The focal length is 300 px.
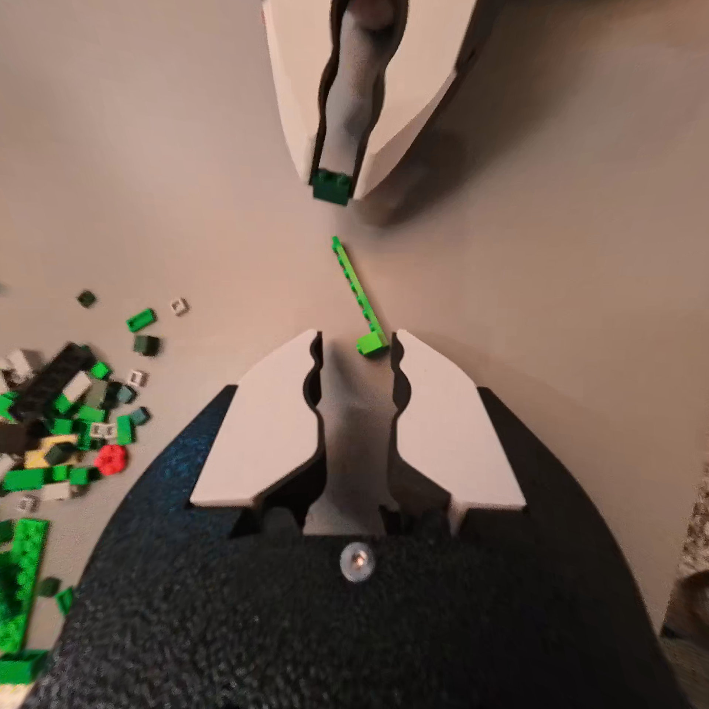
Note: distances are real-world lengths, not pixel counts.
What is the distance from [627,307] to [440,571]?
155mm

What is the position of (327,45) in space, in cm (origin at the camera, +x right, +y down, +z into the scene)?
(-0.9, -10.8, 10.4)

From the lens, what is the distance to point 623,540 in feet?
0.414

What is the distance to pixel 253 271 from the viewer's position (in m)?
0.168

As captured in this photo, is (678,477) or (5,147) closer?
(678,477)

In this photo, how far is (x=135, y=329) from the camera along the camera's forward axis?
6.72 inches

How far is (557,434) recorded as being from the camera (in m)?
0.135

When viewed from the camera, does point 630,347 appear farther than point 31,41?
No

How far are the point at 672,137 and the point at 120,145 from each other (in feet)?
1.021

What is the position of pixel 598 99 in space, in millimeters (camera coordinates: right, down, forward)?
(124, -130, 152)

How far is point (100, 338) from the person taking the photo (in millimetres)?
176

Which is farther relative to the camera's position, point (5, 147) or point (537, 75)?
point (5, 147)

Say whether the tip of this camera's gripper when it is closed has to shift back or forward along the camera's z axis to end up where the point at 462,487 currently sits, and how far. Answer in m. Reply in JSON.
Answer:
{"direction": "back", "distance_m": 0.079}

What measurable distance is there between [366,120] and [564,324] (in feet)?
0.505

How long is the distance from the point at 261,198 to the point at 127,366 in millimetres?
124

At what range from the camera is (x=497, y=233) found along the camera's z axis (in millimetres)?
151

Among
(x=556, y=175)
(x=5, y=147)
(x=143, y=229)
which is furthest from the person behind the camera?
(x=5, y=147)

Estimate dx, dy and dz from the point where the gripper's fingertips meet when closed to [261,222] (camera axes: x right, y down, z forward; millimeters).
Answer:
(-54, -67, 28)

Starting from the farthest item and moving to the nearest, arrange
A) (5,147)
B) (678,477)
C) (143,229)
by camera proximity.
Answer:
1. (5,147)
2. (143,229)
3. (678,477)

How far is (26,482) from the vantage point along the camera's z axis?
0.161m

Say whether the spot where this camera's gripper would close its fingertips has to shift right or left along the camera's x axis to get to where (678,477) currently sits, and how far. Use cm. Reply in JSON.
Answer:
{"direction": "right", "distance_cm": 13.7}

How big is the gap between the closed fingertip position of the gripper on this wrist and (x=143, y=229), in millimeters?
151

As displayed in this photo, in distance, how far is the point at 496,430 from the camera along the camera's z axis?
0.079m

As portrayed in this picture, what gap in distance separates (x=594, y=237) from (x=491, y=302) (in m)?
0.058

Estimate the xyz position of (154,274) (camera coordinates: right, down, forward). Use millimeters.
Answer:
(-119, -48, 177)

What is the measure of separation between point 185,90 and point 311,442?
0.805 ft

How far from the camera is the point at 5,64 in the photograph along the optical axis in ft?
0.716
